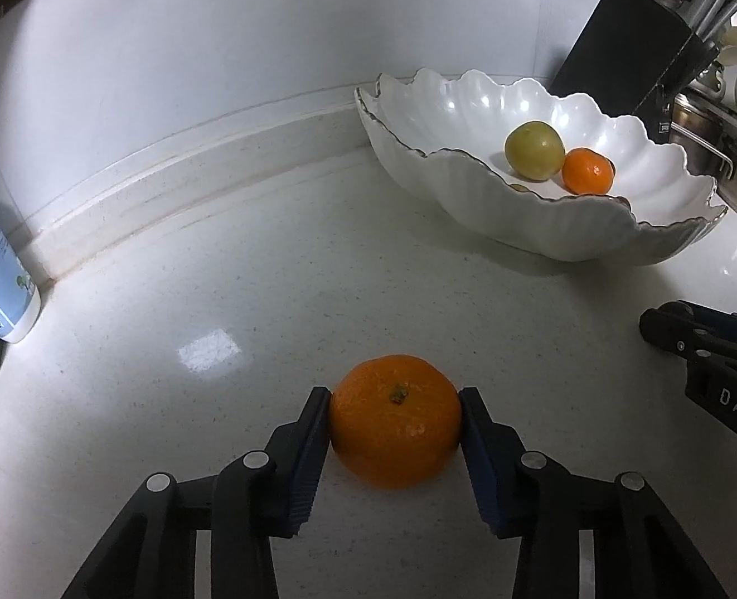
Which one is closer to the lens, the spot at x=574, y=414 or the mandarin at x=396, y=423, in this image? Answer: mandarin at x=396, y=423
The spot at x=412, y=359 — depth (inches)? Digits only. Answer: 4.5
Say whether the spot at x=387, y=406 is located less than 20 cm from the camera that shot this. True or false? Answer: true
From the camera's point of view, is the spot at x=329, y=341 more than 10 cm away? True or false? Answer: true
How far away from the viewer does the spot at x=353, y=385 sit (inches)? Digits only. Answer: 4.2
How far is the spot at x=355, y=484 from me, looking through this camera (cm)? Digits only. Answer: 11.3
